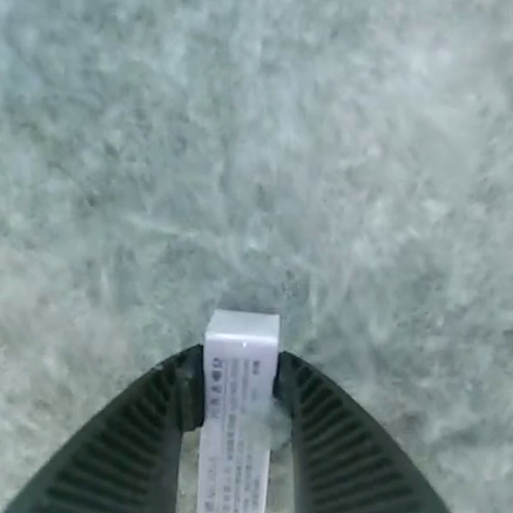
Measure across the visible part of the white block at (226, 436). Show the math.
Physical size ~ 1.6 cm
Opposite edges: (200, 435), (270, 438)
Apparent size = sqrt((270 - 200)**2 + (438 - 435)**2) = 70 px
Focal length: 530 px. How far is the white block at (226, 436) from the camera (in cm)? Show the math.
Depth = focal length * physical size / apparent size = 530 * 1.6 / 70 = 12.1 cm
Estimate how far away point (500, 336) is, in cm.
13.1
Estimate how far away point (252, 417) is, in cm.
12.1
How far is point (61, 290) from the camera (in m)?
0.130
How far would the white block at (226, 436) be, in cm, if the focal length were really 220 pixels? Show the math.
Depth = focal length * physical size / apparent size = 220 * 1.6 / 70 = 5.0 cm
